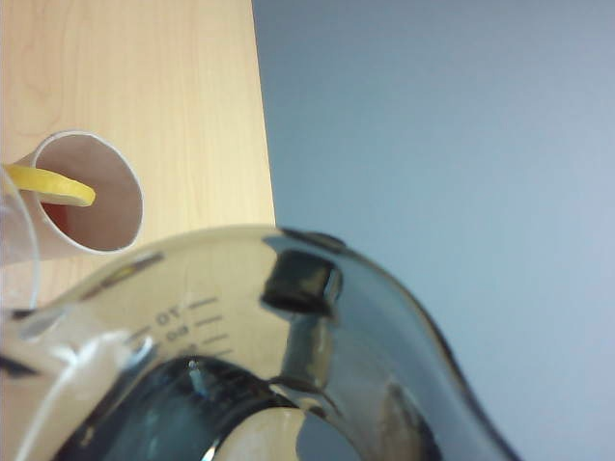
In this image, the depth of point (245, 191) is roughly 61.8 cm.
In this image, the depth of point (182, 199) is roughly 48.3 cm.
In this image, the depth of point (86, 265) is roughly 35.1 cm.
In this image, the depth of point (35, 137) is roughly 33.6 cm.
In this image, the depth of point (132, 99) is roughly 44.7 cm.
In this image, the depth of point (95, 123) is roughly 39.3 cm.
